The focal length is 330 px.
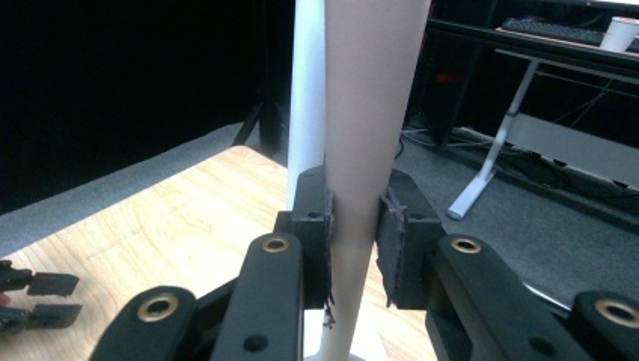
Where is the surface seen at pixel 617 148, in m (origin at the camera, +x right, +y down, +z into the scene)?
(1.146, -0.123, 1.250)

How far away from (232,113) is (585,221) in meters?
1.788

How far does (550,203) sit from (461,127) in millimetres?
708

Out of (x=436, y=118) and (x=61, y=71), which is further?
(x=436, y=118)

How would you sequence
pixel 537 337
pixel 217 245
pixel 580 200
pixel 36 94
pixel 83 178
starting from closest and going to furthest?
pixel 537 337
pixel 217 245
pixel 36 94
pixel 83 178
pixel 580 200

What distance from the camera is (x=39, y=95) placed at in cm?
109.5

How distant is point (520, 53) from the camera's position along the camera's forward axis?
0.841 metres

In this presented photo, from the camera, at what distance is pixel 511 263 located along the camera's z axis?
124.8 centimetres

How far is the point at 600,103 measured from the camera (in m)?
1.429

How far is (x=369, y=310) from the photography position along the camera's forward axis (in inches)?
15.96

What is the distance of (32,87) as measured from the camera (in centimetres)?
107.2

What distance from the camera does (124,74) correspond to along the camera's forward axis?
1273 mm

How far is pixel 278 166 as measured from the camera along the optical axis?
0.638m

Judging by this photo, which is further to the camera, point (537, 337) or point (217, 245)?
point (217, 245)

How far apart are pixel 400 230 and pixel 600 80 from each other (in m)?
1.814

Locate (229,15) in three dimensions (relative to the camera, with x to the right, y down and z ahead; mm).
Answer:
(-415, -767, 1518)

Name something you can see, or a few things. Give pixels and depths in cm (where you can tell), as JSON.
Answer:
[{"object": "handle", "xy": [362, 151], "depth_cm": 7.6}, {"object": "white pole", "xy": [305, 91]}]

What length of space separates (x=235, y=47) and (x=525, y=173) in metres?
1.632
